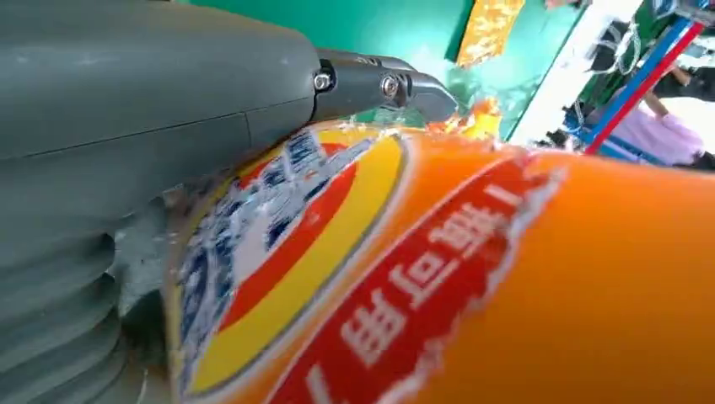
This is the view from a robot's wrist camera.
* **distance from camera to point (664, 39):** 169 cm
